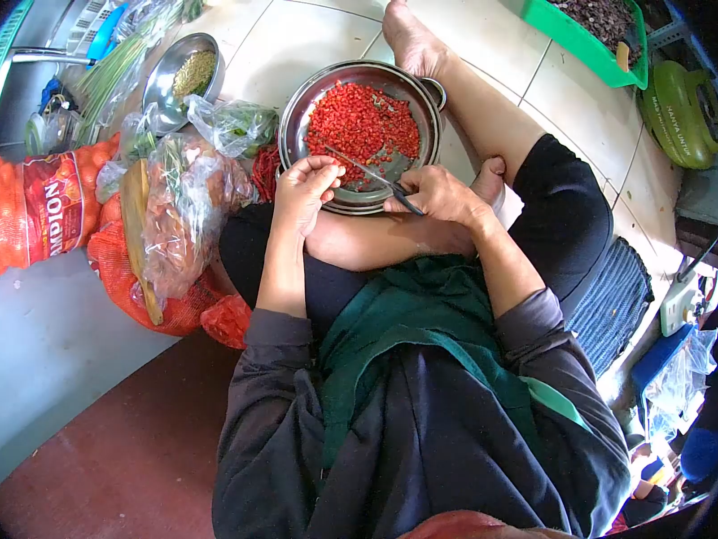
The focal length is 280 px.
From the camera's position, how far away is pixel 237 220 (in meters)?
0.477

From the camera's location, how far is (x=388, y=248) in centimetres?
44.1

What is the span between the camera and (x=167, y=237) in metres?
0.376

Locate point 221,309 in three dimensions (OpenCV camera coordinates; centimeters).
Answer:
(-29.9, 8.7, 54.2)

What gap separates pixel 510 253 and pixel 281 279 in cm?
29.1

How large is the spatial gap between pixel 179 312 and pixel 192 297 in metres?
0.046

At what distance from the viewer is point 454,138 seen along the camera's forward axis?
1.426 feet

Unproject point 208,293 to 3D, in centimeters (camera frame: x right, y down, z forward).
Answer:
(-32.8, 5.0, 53.9)

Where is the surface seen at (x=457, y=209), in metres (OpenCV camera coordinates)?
(0.119, -0.072, 0.315)

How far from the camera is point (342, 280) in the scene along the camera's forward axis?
0.437 metres

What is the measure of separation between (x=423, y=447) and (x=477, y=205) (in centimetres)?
27.0

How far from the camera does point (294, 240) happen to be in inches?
13.63

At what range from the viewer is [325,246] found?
41.9cm

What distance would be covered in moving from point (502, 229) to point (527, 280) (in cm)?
7.1

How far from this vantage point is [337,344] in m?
0.377

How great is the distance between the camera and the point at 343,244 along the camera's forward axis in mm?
424
